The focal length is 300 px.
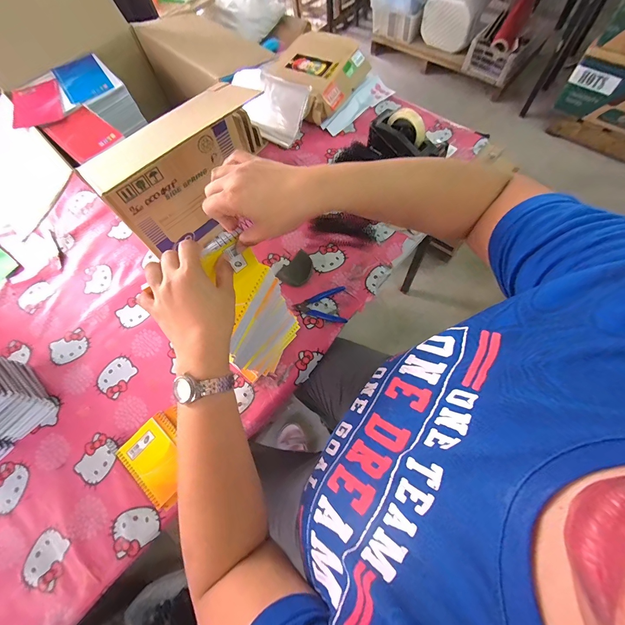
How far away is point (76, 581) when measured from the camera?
1.646 feet

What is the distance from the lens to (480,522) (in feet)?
0.610

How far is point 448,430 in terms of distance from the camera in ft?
0.801

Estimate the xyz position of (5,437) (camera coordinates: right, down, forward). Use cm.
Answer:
(-57.1, 23.2, 56.2)

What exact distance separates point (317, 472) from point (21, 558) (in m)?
0.593

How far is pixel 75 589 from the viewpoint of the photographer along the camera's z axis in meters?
0.500

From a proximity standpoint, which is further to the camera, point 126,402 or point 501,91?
point 501,91

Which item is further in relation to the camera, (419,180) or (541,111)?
(541,111)

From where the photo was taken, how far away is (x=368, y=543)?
222 millimetres

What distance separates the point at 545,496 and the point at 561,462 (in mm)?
21

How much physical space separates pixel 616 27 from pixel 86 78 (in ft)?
6.823

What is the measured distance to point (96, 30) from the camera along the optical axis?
0.609m

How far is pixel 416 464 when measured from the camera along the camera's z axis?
23.9 cm

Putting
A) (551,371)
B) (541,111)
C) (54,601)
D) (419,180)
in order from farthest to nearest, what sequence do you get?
(541,111), (54,601), (419,180), (551,371)

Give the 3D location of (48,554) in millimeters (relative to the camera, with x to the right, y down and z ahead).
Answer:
(-449, 413, 516)

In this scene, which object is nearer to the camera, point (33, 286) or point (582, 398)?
point (582, 398)

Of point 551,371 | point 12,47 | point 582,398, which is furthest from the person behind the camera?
point 12,47

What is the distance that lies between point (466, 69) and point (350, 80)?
4.453 feet

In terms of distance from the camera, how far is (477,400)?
9.39 inches

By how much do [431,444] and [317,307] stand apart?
1.476 feet

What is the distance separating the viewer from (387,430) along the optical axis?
11.31 inches

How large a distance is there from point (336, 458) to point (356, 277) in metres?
0.451

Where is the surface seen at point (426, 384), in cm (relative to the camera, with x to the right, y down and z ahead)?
(10.9, 6.8, 28.8)
